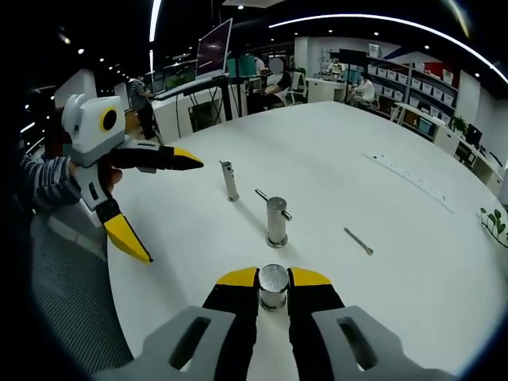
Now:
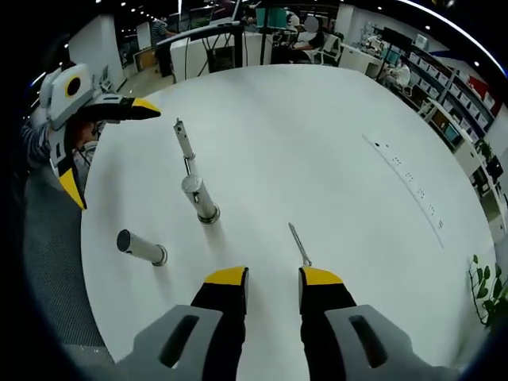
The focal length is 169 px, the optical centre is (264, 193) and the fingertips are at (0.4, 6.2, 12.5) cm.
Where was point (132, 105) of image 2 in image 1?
[173, 154]
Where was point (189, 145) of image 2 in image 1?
[234, 185]
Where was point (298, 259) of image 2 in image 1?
[361, 253]
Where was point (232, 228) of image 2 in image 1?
[302, 245]
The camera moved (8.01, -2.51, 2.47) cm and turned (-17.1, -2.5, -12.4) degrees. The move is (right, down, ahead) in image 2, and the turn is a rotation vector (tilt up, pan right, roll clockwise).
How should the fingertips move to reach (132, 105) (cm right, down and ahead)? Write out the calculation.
In image 1: (173, 154)
Lens distortion: too large to triangulate
Depth ≈ 14.6 cm
Right of the camera ≈ -17.4 cm
Down from the camera ≈ -11.6 cm
Offset = (right, down, depth) - fingertips = (-17.4, -11.6, 14.6) - (0.4, 6.2, 12.5) = (-17.8, -17.8, 2.1) cm
Between the fingers? no
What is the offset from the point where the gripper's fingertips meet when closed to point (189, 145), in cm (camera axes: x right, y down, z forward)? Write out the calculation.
In image 1: (234, 185)
Lens distortion: too large to triangulate
Depth ≈ 20.5 cm
Right of the camera ≈ -10.1 cm
Down from the camera ≈ -6.5 cm
Offset = (right, down, depth) - fingertips = (-10.1, -6.5, 20.5) - (0.4, 6.2, 12.5) = (-10.5, -12.7, 8.0) cm
Between the fingers? no
